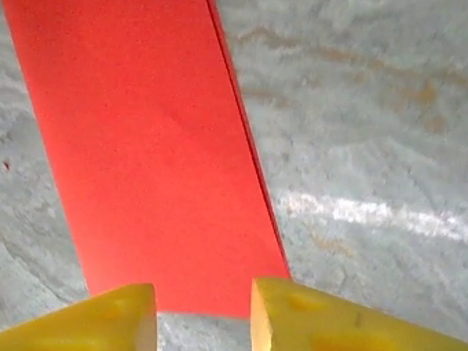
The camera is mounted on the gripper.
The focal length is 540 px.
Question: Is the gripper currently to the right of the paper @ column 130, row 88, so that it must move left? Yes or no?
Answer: Yes.

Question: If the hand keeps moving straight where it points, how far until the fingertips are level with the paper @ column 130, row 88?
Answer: 9.3 cm.

